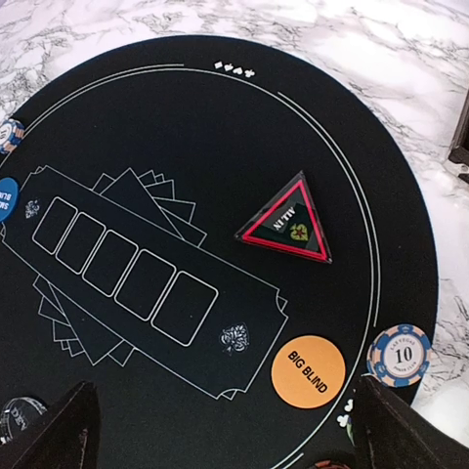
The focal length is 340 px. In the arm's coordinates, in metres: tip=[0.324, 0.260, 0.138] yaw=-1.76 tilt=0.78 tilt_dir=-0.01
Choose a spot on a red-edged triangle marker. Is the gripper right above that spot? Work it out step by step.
Red-edged triangle marker: pixel (286, 225)
Going straight down, the gripper lands at: (257, 367)
Offset right in the picture ~ 0.024 m
Offset up in the picture ~ 0.096 m
Picture right, in the arm's axes = (cos(yaw), sin(yaw)) = (cos(-1.76), sin(-1.76)) = (-0.188, -0.982)
Picture up, in the arm's axes = (-sin(yaw), cos(yaw)) = (0.982, -0.188)
Move = offset right * picture right + offset up * picture up = 0.024 * (-0.188, -0.982) + 0.096 * (0.982, -0.188) = (0.090, -0.042) m
New position = tip + move = (0.324, 0.260) + (0.090, -0.042) = (0.414, 0.218) m
Distance to move = sqrt(0.090**2 + (-0.042)**2) = 0.099 m
Lined up (within 0.02 m)? 0.099 >= 0.02, so no
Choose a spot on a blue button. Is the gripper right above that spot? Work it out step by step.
Blue button: pixel (2, 199)
Going straight down, the gripper lands at: (257, 367)
Offset right in the picture ~ -0.248 m
Offset up in the picture ~ 0.144 m
Picture right, in the arm's axes = (cos(yaw), sin(yaw)) = (cos(-1.76), sin(-1.76)) = (-0.188, -0.982)
Picture up, in the arm's axes = (-sin(yaw), cos(yaw)) = (0.982, -0.188)
Move = offset right * picture right + offset up * picture up = -0.248 * (-0.188, -0.982) + 0.144 * (0.982, -0.188) = (0.188, 0.216) m
New position = tip + move = (0.324, 0.260) + (0.188, 0.216) = (0.512, 0.476) m
Distance to move = sqrt(0.188**2 + 0.216**2) = 0.286 m
Lined up (within 0.02 m)? 0.286 >= 0.02, so no
